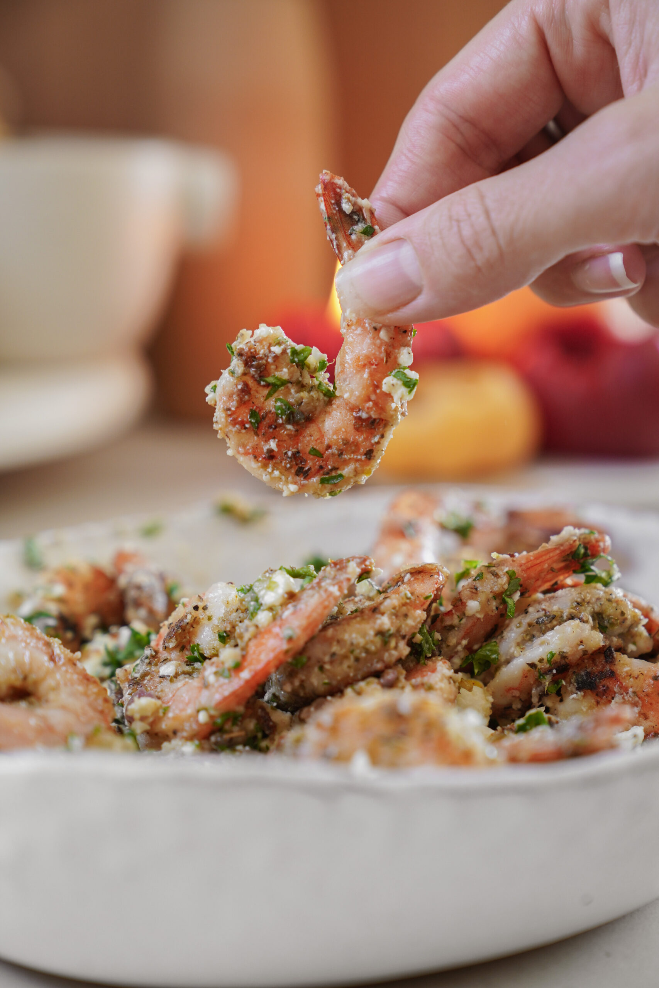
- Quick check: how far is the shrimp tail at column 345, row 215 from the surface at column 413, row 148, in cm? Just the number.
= 5.2
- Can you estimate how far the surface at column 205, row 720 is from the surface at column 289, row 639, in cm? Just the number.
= 2.1
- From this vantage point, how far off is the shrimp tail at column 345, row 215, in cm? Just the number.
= 29.9
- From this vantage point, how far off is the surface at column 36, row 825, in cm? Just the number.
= 23.1
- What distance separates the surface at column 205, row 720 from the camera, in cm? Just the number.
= 26.1
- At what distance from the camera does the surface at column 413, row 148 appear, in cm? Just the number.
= 34.2
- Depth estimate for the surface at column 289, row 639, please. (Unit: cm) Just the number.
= 25.7
